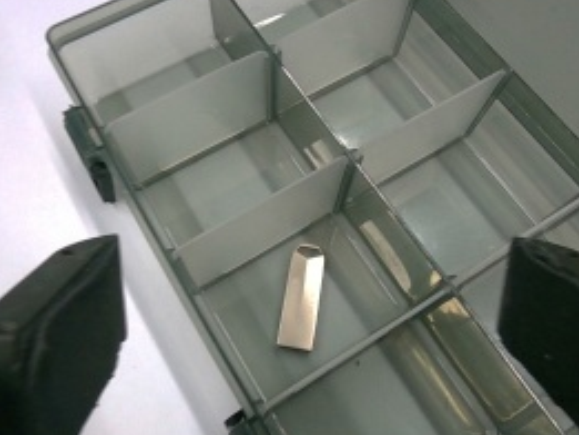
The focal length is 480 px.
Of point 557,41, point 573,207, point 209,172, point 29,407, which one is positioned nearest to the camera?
point 29,407

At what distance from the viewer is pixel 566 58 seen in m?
0.216

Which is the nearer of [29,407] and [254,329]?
[29,407]

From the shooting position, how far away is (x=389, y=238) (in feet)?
0.517

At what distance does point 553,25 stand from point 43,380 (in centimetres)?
24.6

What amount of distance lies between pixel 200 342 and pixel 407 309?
0.244 ft

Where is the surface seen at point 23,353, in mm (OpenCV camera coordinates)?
(-35, 18, 61)

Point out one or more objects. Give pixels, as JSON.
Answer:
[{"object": "smoky-grey compartment box", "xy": [378, 176]}]

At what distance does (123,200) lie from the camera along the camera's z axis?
0.187 m

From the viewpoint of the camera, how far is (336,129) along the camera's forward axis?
20.2cm

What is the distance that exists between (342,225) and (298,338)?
0.151ft

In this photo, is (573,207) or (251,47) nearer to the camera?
(573,207)

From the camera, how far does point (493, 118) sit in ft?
0.663

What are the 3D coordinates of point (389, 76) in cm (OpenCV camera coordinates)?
(4.3, -6.1, 21.3)

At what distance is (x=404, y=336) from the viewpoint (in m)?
0.169

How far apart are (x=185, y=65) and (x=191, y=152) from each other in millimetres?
48

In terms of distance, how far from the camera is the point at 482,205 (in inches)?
7.50

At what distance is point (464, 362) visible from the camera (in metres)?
0.159
